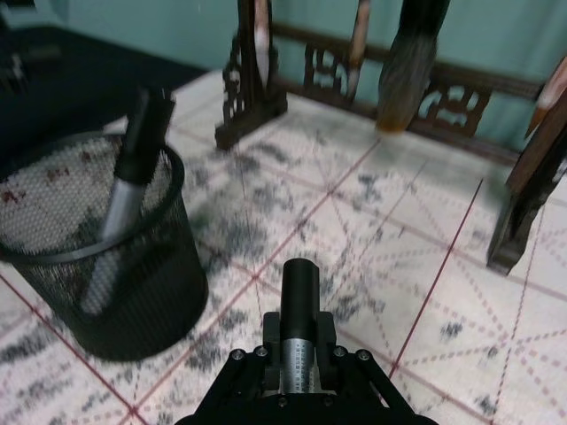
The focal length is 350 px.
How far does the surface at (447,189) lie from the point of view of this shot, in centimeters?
29cm
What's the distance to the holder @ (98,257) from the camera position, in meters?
0.13m
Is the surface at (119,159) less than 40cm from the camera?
Yes
